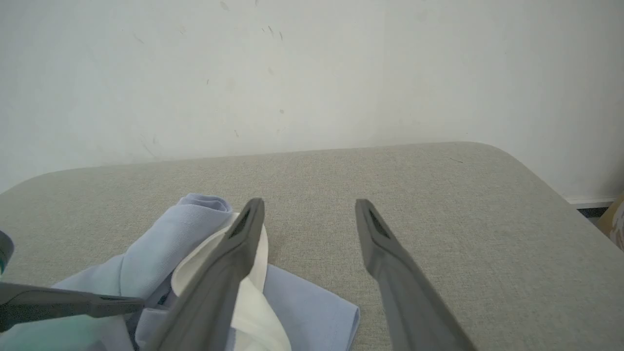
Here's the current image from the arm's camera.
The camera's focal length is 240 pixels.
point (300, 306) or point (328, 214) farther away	Point (328, 214)
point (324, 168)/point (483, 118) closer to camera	Point (324, 168)
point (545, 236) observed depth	10.4 in
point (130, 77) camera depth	20.9 in
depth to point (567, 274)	8.9 in
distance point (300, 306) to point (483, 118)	22.7 in
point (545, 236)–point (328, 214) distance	9.8 in
